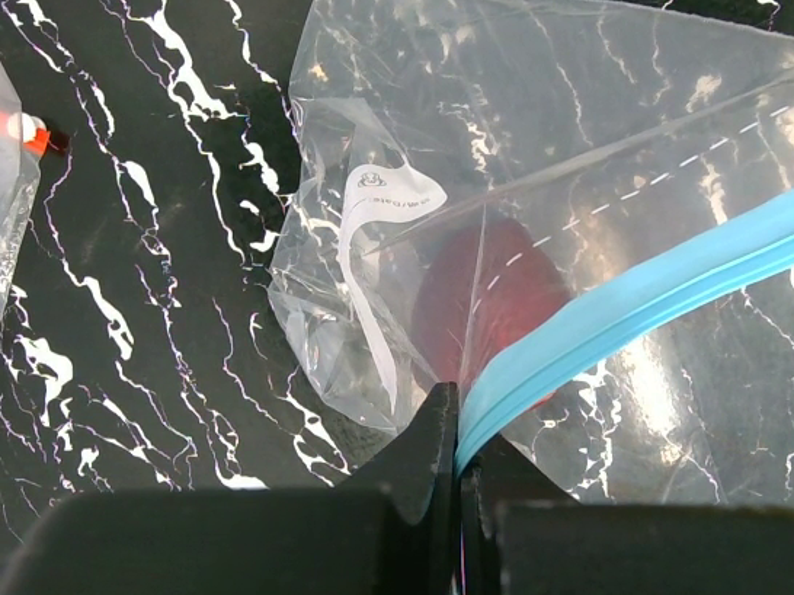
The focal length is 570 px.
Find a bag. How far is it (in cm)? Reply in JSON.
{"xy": [611, 136], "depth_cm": 29.1}
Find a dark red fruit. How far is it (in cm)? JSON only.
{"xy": [487, 300], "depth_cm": 29.0}
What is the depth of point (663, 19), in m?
0.277
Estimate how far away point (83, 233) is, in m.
0.323
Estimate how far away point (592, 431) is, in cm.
32.5
